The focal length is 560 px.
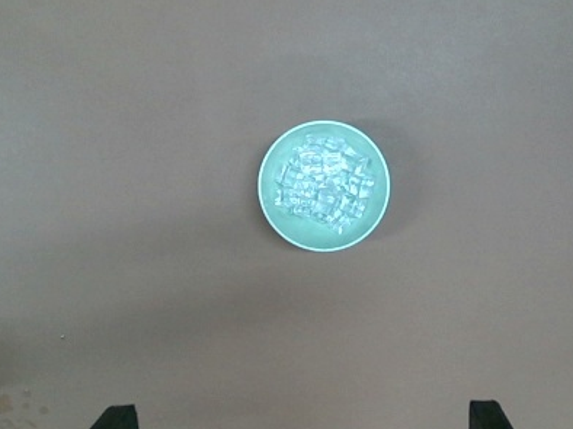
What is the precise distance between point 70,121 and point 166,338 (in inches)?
10.35

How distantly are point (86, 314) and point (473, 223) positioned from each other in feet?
1.480

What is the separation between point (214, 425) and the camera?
676 mm

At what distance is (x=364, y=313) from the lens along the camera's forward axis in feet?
2.098

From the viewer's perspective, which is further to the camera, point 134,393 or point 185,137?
point 134,393

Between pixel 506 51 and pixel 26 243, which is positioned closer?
pixel 506 51

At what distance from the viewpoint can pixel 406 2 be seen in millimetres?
582

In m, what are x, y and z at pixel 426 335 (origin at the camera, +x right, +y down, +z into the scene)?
(0.162, 0.139, 0.638)

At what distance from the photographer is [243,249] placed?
0.639 meters

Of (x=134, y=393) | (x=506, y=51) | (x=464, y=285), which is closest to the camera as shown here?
(x=506, y=51)

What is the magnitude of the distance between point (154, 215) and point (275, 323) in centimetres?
18.1

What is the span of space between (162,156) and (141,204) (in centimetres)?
5.9

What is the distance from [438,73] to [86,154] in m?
0.393

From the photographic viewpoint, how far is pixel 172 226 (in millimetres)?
642

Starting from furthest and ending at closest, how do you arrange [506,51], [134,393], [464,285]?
[134,393]
[464,285]
[506,51]

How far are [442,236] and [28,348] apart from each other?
492mm

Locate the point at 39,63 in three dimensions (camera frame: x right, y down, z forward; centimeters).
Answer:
(-26.2, -16.2, 62.4)

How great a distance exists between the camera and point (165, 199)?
637 millimetres

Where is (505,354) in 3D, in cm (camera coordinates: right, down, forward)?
(25.5, 16.3, 63.4)

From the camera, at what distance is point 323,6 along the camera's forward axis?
1.936ft

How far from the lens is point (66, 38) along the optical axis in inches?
24.32

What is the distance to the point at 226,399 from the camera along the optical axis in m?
0.670
